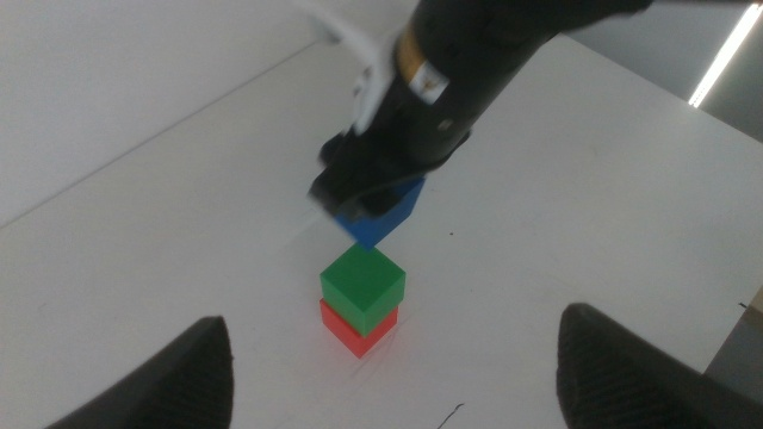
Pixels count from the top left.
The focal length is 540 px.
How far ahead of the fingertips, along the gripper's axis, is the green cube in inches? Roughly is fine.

11 in.

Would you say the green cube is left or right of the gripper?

Left.

